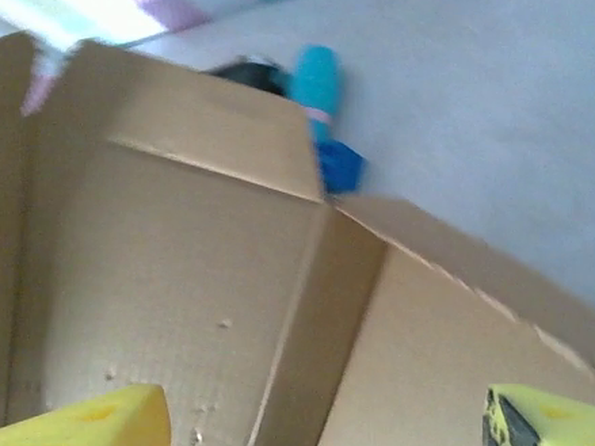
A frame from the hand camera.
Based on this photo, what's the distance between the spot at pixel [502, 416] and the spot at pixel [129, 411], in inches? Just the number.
2.3
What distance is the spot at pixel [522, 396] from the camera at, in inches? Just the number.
3.2
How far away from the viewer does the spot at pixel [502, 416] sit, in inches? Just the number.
3.3
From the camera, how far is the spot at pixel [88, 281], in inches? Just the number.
11.8
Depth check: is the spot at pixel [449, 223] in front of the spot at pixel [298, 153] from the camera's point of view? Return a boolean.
False
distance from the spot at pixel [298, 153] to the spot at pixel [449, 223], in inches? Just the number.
6.1
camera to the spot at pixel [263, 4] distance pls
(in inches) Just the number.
23.6
